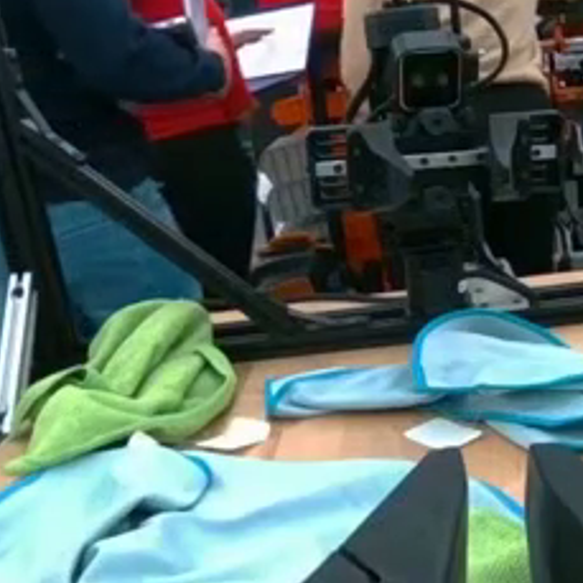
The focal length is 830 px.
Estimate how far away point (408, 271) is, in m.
0.746
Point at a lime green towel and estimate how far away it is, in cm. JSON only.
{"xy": [156, 380], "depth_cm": 65.1}
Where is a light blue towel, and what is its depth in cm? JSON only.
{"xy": [138, 548], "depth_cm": 42.3}
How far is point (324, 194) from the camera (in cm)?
58.4
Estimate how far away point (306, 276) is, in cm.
248.4
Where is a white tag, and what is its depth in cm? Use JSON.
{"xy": [245, 431], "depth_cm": 61.0}
